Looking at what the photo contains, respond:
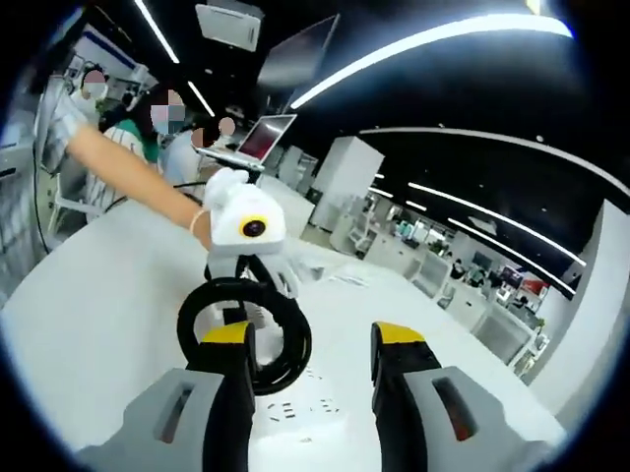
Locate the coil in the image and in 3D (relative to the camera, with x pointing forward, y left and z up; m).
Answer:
(197,305), at (0.105, 0.069, -0.042)

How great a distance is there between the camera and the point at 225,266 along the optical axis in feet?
0.66

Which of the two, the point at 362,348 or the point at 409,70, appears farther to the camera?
the point at 409,70

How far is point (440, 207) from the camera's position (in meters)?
4.51

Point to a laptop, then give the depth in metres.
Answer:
[259, 143], 0.802 metres

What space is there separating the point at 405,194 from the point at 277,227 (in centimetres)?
559.2

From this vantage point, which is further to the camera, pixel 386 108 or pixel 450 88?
pixel 386 108

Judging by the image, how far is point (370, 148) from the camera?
449.8 centimetres

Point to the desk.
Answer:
(89, 295)

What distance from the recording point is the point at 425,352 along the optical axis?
7.3 centimetres

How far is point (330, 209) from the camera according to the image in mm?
4666

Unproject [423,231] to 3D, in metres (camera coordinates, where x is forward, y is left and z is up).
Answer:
(4.443, -2.608, 0.075)

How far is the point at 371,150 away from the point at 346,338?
490.3 centimetres

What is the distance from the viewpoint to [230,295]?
0.370 feet

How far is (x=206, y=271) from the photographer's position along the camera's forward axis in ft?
0.64

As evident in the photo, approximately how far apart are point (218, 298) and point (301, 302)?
287 millimetres

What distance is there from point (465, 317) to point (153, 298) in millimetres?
2228

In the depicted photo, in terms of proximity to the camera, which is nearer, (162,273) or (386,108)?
(162,273)

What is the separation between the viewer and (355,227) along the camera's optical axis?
3399 mm

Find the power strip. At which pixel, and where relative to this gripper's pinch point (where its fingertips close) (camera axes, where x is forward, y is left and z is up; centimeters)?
[294, 408], offset (0.7, 2.8, -9.8)

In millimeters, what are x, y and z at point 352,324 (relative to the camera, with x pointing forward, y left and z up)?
(378, -77, -176)
